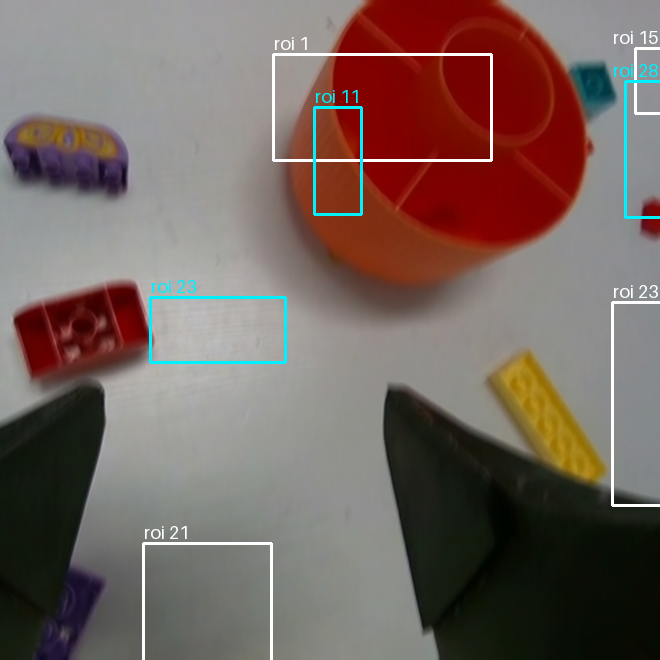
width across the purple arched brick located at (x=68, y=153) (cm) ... 3.4
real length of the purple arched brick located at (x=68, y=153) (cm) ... 6.3
